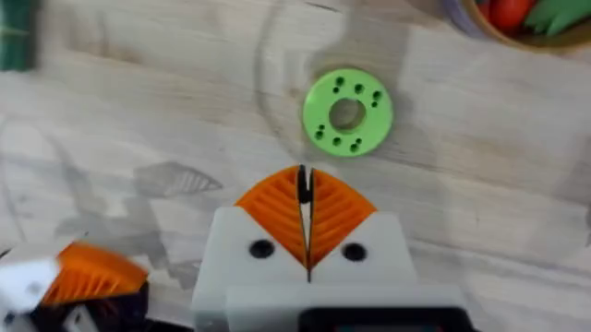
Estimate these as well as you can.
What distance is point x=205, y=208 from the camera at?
The z-distance from the camera to point x=205, y=208 is 41.4 cm.
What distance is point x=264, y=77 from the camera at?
The z-distance from the camera to point x=264, y=77 is 34.9 cm.
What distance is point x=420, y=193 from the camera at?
The z-distance from the camera to point x=420, y=193 is 38.7 cm.
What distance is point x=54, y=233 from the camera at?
The z-distance from the camera to point x=54, y=233 is 44.3 cm.
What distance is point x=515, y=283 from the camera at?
The z-distance from the camera to point x=515, y=283 is 42.3 cm.
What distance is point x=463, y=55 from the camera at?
The z-distance from the camera to point x=463, y=55 is 32.9 cm.
